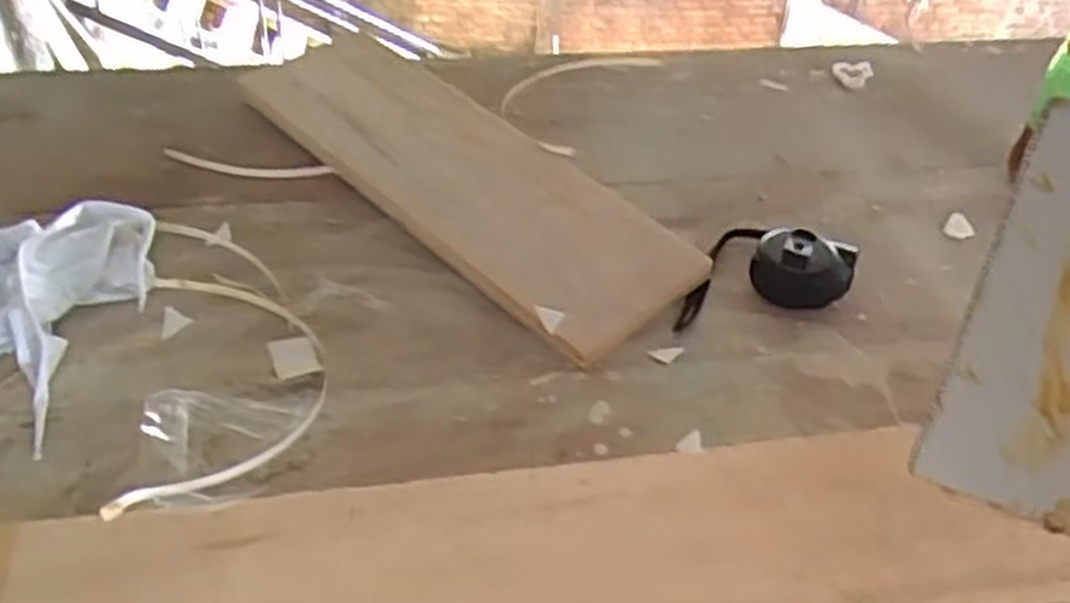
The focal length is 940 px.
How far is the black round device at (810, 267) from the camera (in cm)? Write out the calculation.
Edge pixels: (748, 267), (855, 267)
Physical span ≈ 7.4 cm
Apparent span = 855 - 748 = 107 px
Distance from the camera = focal length × physical span / apparent span = 940 × 7.4 / 107 = 65.0 cm
